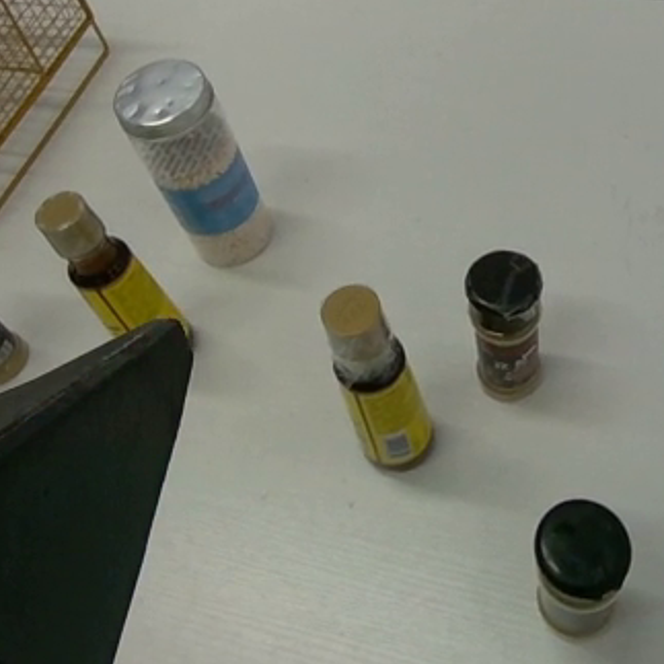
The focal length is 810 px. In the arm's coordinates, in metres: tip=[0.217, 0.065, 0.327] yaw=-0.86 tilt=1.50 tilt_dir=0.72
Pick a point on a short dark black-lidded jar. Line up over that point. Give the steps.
Short dark black-lidded jar: pixel (580, 543)
Where the gripper would land: (506, 648)
Error right in the image ≈ 0.037 m
Error up in the image ≈ 0.023 m
Image right, in the arm's axes = (cos(yaw), sin(yaw)) = (cos(-0.86), sin(-0.86)) = (0.652, -0.758)
Image up, in the arm's axes = (-sin(yaw), cos(yaw)) = (0.758, 0.652)
Move = error right × image right + error up × image up = 0.037 × (0.652, -0.758) + 0.023 × (0.758, 0.652) = (0.042, -0.013) m
Goal = tip + move = (0.217, 0.065) + (0.042, -0.013) = (0.259, 0.052) m
Length of the move = √(0.042² + (-0.013)²) = 0.044 m
Lined up already (within 0.02 m)? 0.044 ≥ 0.02, so no
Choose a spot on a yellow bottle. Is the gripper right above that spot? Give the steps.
Yellow bottle: pixel (105, 270)
Where the gripper would land: (506, 648)
Error right in the image ≈ -0.210 m
Error up in the image ≈ 0.176 m
Image right, in the arm's axes = (cos(yaw), sin(yaw)) = (cos(-0.86), sin(-0.86)) = (0.652, -0.758)
Image up, in the arm's axes = (-sin(yaw), cos(yaw)) = (0.758, 0.652)
Move = error right × image right + error up × image up = -0.210 × (0.652, -0.758) + 0.176 × (0.758, 0.652) = (-0.004, 0.274) m
Goal = tip + move = (0.217, 0.065) + (-0.004, 0.274) = (0.213, 0.339) m
Length of the move = √((-0.004)² + 0.274²) = 0.274 m
Lined up (within 0.02 m)? 0.274 ≥ 0.02, so no
